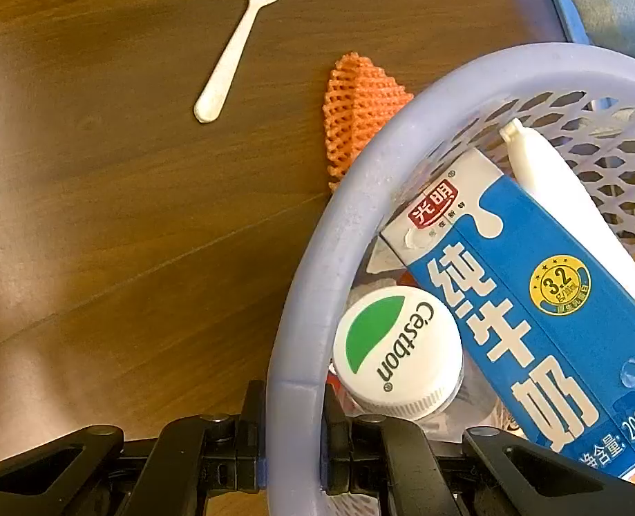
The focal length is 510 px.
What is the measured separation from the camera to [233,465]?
9.1cm

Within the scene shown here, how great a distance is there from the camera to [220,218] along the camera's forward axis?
27.4cm

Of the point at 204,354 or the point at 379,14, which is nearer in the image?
the point at 204,354

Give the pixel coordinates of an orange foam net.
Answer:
(356, 105)

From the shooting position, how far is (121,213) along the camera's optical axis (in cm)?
24.0

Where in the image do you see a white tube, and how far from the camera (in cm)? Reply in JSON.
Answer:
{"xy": [567, 202], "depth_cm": 14.2}

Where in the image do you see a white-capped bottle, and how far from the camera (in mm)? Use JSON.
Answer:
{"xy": [397, 347], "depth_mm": 115}

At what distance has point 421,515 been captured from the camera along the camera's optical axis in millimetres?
62

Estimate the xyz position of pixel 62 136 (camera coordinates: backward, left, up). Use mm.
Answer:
(-221, 120, 59)

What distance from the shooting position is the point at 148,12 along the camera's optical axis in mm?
252

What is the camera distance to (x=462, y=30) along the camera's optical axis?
452 mm

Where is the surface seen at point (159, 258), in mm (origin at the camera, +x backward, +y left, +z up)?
(-251, 78, 0)

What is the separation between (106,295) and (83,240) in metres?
0.028

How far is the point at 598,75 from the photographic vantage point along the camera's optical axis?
0.411 feet

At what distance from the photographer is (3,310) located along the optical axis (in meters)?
0.199

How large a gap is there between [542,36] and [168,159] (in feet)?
1.776

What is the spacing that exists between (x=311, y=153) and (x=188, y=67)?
9.3cm

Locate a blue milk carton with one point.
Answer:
(546, 313)

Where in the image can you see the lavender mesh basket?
(326, 236)

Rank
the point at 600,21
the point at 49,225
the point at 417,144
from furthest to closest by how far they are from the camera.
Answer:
the point at 600,21 → the point at 49,225 → the point at 417,144

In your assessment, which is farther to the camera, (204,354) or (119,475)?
(204,354)
